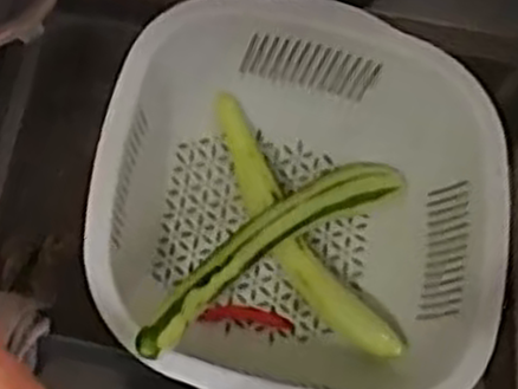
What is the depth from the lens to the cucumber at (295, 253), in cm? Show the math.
Edge pixels: (214, 108), (392, 360)
True size across the line of sight ≈ 21.7 cm
Size in the image = √((392 - 214)² + (360 - 108)²) = 309 px
Focal length ≈ 910 px
Depth = focal length · true size / size in the image = 910 · 21.7 / 309 = 63.9 cm
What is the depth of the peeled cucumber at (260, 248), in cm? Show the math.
Edge pixels: (134, 346), (391, 168)
True size across the line of sight ≈ 19.8 cm
Size in the image = √((391 - 134)² + (346 - 168)²) = 313 px
Depth = focal length · true size / size in the image = 910 · 19.8 / 313 = 57.6 cm
